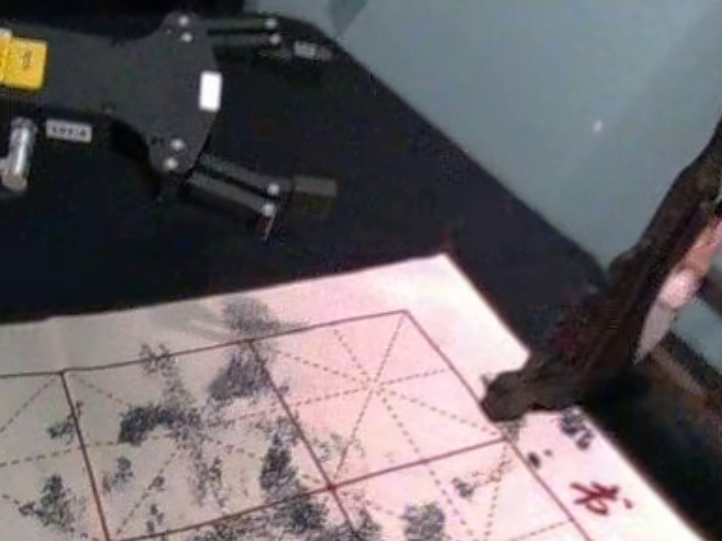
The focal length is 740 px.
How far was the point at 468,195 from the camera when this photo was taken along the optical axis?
0.555m

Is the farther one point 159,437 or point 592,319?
point 592,319

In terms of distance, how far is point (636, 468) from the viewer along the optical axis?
1.200ft

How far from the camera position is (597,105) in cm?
50.6

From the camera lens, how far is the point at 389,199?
530mm

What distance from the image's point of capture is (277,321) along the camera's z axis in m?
0.403

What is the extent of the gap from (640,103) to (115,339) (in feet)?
1.130

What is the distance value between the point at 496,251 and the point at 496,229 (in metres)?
0.029

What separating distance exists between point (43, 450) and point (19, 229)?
6.62 inches

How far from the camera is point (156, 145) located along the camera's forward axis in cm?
28.6

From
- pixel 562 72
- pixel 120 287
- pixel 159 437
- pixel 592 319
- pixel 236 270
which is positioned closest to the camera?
pixel 159 437

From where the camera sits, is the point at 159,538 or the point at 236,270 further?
the point at 236,270

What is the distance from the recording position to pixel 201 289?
41.2 centimetres

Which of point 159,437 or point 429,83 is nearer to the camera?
point 159,437

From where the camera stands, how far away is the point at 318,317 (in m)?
0.413

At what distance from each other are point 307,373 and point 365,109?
330 millimetres

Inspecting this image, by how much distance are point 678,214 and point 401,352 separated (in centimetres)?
15.1

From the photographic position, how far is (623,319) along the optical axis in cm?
35.4

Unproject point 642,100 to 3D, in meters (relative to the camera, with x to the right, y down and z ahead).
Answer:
(0.170, -0.102, 0.478)

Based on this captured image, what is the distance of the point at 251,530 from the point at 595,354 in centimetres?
18.7

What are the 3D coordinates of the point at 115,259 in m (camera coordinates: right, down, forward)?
(-0.142, -0.007, 0.417)

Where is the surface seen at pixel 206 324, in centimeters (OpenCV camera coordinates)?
(-8.3, 2.9, 38.8)

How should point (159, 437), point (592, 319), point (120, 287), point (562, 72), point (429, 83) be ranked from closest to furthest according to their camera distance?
point (159, 437) < point (592, 319) < point (120, 287) < point (562, 72) < point (429, 83)
